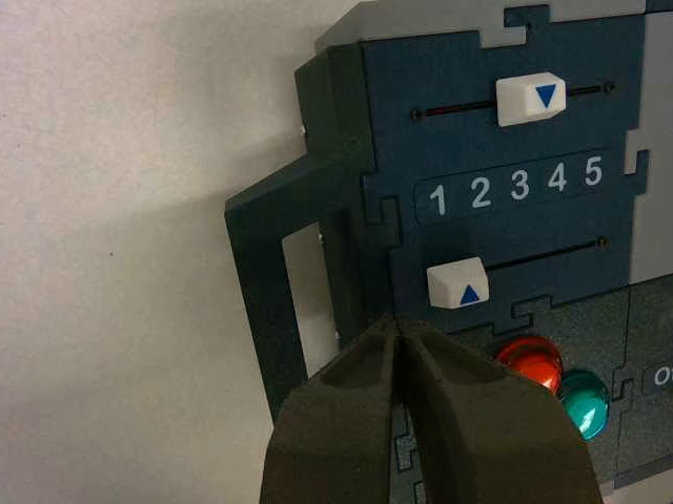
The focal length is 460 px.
distance the green button at [585, 403] and pixel [171, 64] -> 8.7 inches
How much farther away does pixel [249, 142] sit than the top slider at [531, 100]? -> 3.3 inches
Which one is more in the foreground, the bottom slider at [457, 282] or the green button at [585, 403]? -> the bottom slider
Estimate the distance between the camera and the red button at [531, 362]. -> 6.5 inches
Range to pixel [113, 80]? -> 7.7 inches
Tell me how far it is between pixel [650, 267] and the red button at [531, 362]. -> 2.6 inches
